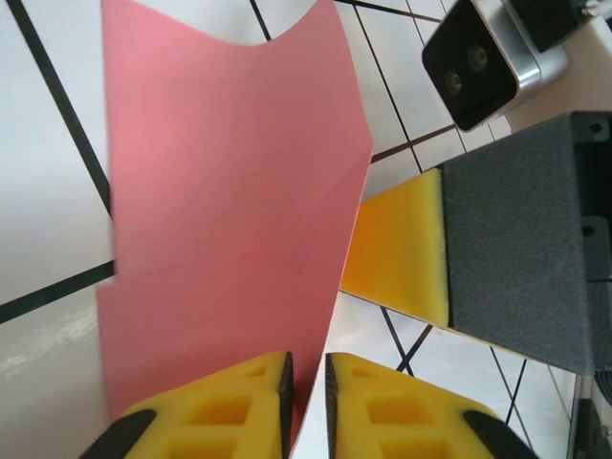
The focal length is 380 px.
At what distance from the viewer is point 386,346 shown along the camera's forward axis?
0.599 feet

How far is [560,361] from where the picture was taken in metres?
0.08

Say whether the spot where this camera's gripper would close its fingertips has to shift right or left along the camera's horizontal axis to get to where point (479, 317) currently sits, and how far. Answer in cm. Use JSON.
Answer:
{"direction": "right", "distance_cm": 3.7}

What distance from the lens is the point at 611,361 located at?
8.6cm

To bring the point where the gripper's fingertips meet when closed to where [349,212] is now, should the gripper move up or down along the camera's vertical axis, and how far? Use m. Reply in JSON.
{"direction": "up", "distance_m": 0.039}

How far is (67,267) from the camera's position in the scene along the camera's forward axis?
9.6 centimetres

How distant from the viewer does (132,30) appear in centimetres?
12.6

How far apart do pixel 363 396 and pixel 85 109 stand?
107mm

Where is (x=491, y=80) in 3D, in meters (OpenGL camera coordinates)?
(0.066, 0.053, -0.133)

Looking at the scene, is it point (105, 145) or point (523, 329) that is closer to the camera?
point (523, 329)

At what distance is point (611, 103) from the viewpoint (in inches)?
4.61

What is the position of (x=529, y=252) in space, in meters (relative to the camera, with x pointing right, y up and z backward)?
(0.049, -0.005, -0.083)

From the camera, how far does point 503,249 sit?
8.3 cm

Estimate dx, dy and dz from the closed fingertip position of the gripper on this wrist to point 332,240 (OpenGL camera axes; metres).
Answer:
(0.006, 0.032, -0.010)

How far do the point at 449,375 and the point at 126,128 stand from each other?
20.8cm

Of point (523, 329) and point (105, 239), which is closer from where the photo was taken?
point (523, 329)

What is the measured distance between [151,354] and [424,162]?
0.720ft

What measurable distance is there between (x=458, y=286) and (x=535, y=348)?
0.02 m

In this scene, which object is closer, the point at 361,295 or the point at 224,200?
the point at 361,295

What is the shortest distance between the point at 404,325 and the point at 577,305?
0.12m

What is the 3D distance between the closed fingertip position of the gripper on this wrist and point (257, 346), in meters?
0.02

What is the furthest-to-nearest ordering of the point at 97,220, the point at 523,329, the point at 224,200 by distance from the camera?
the point at 224,200 > the point at 97,220 > the point at 523,329

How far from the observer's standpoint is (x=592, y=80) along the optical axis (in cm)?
12.0

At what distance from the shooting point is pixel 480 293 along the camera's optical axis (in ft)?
0.27

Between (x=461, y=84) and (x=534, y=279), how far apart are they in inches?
3.68

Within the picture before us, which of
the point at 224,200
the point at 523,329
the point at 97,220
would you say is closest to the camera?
the point at 523,329

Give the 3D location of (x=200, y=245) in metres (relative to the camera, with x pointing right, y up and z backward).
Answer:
(-0.033, -0.004, -0.120)
